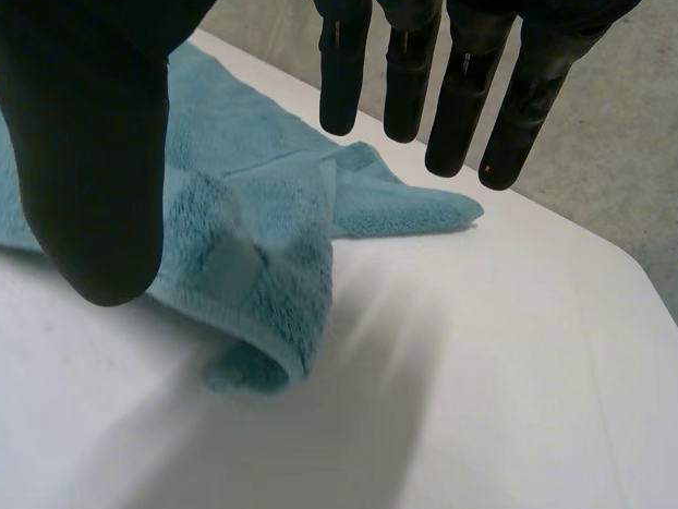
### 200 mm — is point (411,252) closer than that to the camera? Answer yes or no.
No.

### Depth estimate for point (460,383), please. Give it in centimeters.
The camera sees point (460,383) at a depth of 23.2 cm.

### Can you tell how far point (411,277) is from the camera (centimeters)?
From the viewpoint of this photo, point (411,277) is 30.4 cm away.

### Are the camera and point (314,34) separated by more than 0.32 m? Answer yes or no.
Yes.

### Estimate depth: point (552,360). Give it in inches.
The z-distance from the camera to point (552,360) is 11.4 in.

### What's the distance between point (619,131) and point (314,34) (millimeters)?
The direct distance between point (619,131) and point (314,34) works out to 463 mm.

